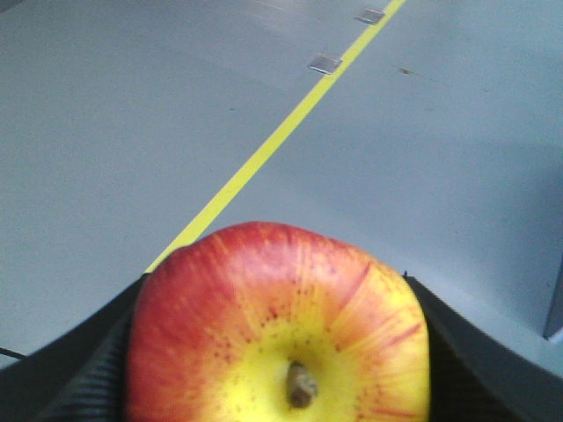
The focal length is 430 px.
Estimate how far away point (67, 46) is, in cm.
204.1
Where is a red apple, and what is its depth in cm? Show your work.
Position in the image: (266, 321)
Endpoints: (133, 322), (424, 322)
Apparent span = 424 - 133 = 291 px
Physical span ~ 6.3 cm
Depth = focal length * physical span / apparent span = 430 * 6.3 / 291 = 9.3 cm
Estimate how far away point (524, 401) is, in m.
0.07
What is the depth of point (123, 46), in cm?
203.5
